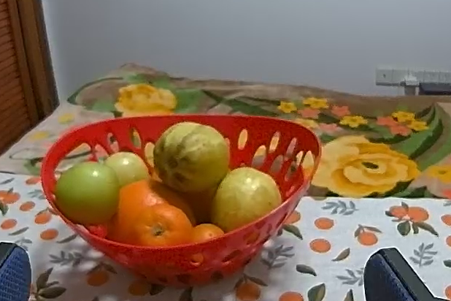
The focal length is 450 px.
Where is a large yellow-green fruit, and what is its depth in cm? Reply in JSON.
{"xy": [191, 155], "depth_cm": 35.3}
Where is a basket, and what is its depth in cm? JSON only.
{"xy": [284, 149], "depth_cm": 43.7}
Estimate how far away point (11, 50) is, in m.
1.347
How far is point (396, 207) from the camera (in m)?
0.445
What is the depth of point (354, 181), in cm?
98.7
